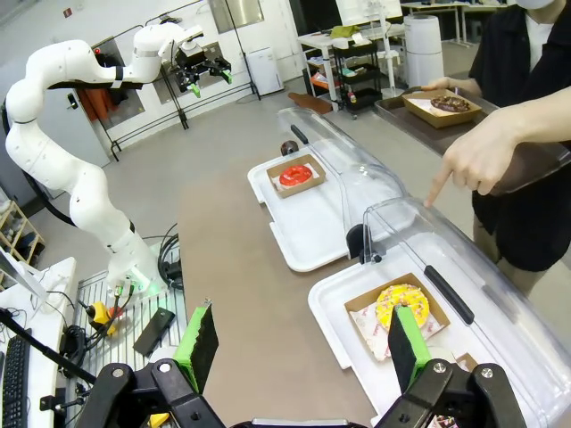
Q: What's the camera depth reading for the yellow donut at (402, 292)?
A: 0.54 m
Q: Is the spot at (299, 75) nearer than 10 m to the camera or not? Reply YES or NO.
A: YES
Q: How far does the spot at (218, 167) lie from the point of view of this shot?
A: 2.70 m
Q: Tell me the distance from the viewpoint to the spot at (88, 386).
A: 0.63 m
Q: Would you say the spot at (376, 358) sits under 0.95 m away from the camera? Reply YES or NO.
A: YES
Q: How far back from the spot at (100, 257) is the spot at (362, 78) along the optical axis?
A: 0.61 m
